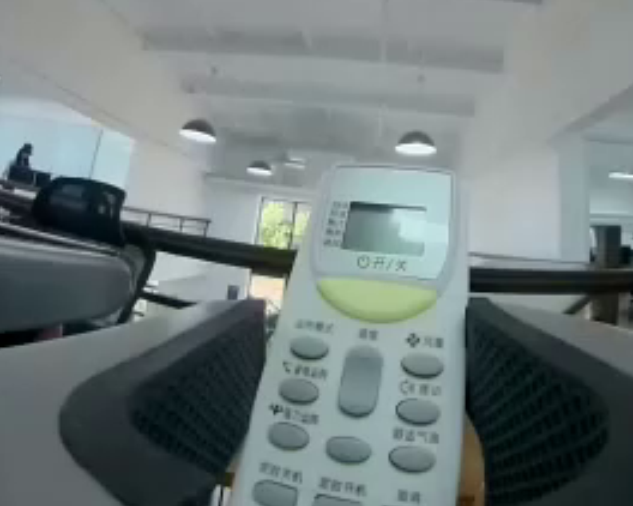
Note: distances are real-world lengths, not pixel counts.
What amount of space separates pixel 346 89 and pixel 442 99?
1649 millimetres

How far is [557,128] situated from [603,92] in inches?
31.76

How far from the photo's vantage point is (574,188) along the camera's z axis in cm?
332.1

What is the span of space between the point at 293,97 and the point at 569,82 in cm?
432.1

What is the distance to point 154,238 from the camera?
1.112 metres

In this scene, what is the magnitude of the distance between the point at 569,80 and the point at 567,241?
1.697m

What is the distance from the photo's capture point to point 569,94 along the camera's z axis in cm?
252.1

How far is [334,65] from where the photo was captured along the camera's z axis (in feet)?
15.959

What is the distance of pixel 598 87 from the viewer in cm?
207.1

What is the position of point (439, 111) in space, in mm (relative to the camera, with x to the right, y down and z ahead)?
(2054, -2267, 5462)

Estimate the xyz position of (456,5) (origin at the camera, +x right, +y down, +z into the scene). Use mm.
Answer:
(1575, -2693, 3211)

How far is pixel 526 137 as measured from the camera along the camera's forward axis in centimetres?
357.1

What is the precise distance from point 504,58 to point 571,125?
2066mm

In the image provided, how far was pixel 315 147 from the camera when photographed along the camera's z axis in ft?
22.554

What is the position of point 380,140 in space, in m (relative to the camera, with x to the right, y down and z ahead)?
(1.213, -2.122, 6.674)

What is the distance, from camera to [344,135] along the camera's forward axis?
671.5 cm

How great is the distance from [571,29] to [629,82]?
106.2cm

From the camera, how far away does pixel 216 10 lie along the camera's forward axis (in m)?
4.020
